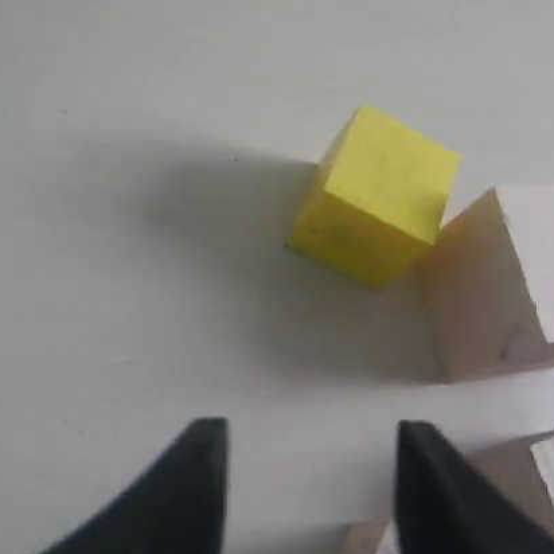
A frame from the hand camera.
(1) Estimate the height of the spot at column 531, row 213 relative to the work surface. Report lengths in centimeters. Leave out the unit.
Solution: 7.9
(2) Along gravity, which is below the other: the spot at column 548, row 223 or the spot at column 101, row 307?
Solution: spot at column 101, row 307
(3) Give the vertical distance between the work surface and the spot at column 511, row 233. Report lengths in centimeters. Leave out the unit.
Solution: 7.9
